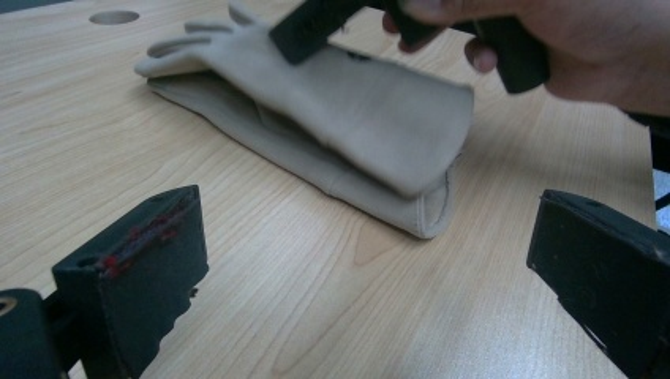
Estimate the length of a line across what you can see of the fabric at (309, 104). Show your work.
Real size ≈ 7.6 cm
Endpoints: (281, 166), (336, 49)
Apparent size = √((336 - 281)² + (166 - 49)²) = 129 px
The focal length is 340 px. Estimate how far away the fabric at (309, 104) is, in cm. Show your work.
Depth = focal length × real size / apparent size = 340 × 7.6 / 129 = 20.0 cm
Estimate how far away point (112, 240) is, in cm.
6.3
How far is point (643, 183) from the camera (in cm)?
22.1
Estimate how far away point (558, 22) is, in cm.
15.3
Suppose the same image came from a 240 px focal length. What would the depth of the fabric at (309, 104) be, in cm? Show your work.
Depth = focal length × real size / apparent size = 240 × 7.6 / 129 = 14.1 cm
